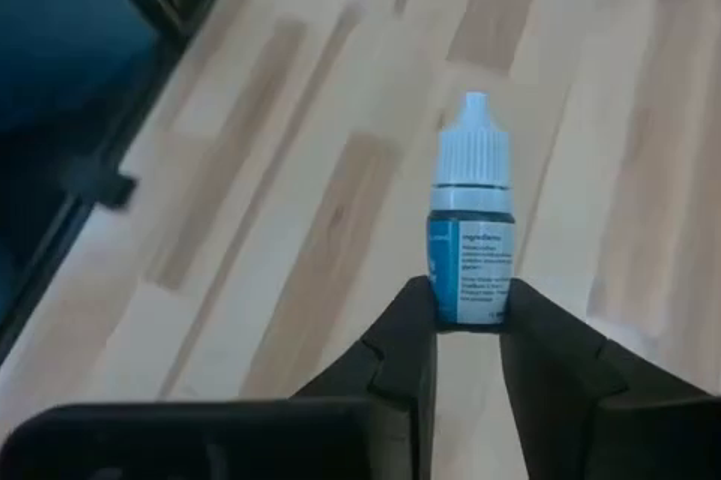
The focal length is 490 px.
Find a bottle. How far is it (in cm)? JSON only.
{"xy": [469, 218], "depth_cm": 9.8}
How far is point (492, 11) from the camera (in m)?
0.36
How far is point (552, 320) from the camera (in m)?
0.08
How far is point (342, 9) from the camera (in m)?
0.37
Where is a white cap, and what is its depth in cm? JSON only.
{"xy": [472, 141], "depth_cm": 10.2}
